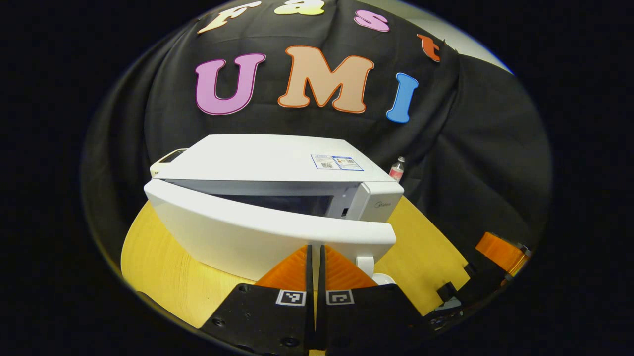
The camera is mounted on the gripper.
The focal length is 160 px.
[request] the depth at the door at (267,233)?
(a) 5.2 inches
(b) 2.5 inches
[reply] (a)
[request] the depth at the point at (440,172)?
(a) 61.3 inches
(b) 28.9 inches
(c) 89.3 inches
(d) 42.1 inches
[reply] (b)
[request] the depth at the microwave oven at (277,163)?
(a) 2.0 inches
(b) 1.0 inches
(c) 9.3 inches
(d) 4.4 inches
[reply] (c)
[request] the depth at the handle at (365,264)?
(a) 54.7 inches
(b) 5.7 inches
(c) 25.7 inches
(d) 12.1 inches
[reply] (b)
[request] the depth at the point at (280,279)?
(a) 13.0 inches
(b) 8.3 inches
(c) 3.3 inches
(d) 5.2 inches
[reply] (c)
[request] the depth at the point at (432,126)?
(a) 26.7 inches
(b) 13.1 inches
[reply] (a)
